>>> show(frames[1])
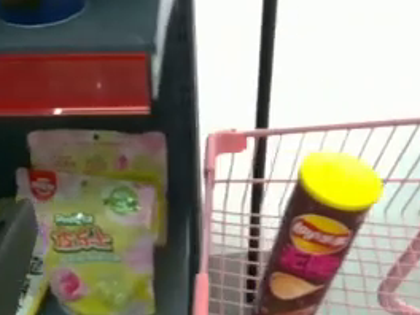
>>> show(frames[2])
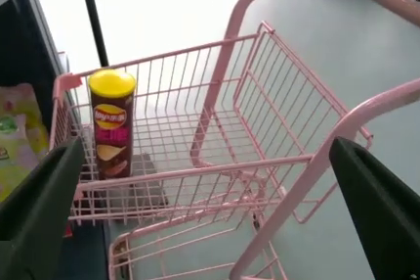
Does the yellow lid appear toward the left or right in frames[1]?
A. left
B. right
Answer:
B. right
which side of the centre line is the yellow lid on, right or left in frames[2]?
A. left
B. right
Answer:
A. left
